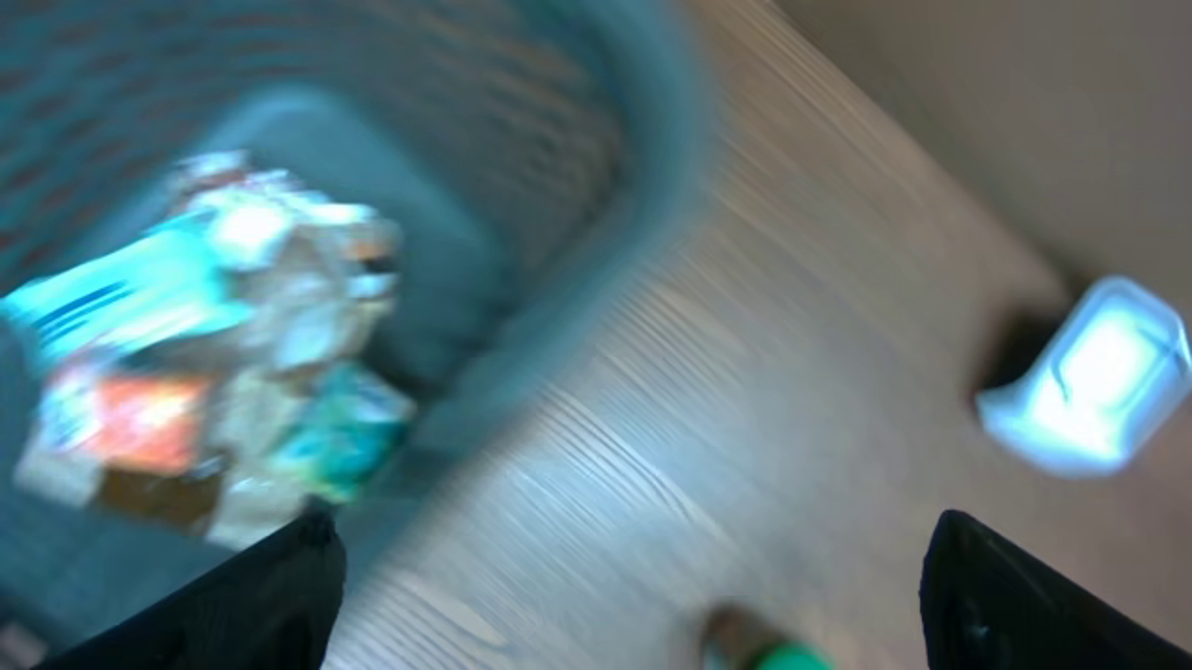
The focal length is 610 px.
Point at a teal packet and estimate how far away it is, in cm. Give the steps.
Pixel: (138, 298)
Edges: (105, 258), (142, 349)
Span in pixels = √((142 − 105)² + (349 − 258)²) = 98 px
Actual span ≈ 5.9 cm
Depth = focal length × actual span ÷ span in pixels = 610 × 5.9 ÷ 98 = 36.7 cm
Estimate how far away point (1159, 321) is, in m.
0.457
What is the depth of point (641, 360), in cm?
47.4
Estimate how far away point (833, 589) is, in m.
0.479
